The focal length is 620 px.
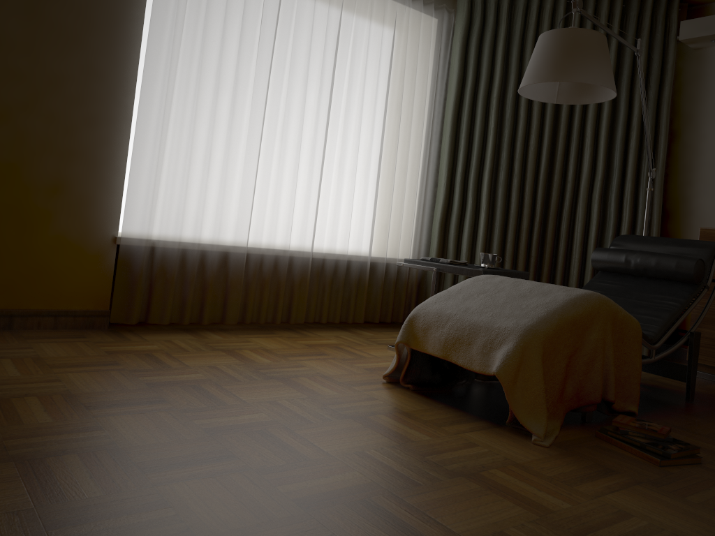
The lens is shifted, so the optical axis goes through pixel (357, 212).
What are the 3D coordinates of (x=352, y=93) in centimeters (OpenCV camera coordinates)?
(-3, -76, 395)

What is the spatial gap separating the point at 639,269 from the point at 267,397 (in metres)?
2.09

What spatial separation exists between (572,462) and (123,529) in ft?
4.45

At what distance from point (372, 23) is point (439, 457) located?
2.95 m

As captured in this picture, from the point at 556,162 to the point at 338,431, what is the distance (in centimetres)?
293

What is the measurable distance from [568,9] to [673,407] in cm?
279

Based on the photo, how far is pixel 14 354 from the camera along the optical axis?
8.16 ft

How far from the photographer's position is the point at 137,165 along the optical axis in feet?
10.3

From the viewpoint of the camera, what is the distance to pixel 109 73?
3121mm

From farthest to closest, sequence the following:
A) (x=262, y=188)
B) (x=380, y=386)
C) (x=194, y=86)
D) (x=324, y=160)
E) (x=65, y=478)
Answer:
(x=324, y=160) → (x=262, y=188) → (x=194, y=86) → (x=380, y=386) → (x=65, y=478)

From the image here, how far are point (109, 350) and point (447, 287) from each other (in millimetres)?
2368

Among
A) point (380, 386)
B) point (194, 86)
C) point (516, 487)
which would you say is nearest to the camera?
point (516, 487)

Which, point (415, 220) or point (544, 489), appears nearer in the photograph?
point (544, 489)

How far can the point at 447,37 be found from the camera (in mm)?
4442

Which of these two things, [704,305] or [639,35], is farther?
[639,35]

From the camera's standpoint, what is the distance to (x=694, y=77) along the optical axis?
4299 millimetres

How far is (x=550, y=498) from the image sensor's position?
64.8 inches

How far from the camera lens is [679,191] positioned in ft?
14.1

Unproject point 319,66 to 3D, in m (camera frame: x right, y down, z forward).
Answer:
(-0.23, -0.90, 3.80)

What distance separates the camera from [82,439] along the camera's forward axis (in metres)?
1.69

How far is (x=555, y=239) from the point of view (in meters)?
4.38

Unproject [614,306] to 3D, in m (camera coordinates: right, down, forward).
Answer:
(1.06, 0.38, 2.53)

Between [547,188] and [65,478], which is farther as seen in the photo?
[547,188]
